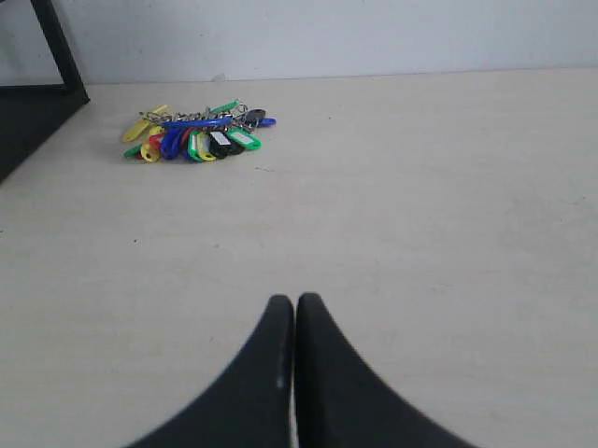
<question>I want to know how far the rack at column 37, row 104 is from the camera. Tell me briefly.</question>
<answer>Estimated at 63.7 centimetres.</answer>
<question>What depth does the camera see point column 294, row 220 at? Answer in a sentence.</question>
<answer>I'd say 41.4 centimetres.</answer>
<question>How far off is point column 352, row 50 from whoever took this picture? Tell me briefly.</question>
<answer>Looks like 63.8 centimetres.</answer>
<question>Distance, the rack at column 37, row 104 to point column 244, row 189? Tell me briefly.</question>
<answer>approx 37.1 centimetres</answer>
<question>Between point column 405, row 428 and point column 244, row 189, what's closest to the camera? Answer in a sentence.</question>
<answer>That would be point column 405, row 428.</answer>
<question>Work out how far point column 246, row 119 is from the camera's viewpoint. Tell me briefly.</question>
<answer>About 55.6 centimetres from the camera.</answer>
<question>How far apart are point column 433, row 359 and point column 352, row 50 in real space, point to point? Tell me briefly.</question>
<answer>About 46.5 centimetres, straight-line.</answer>
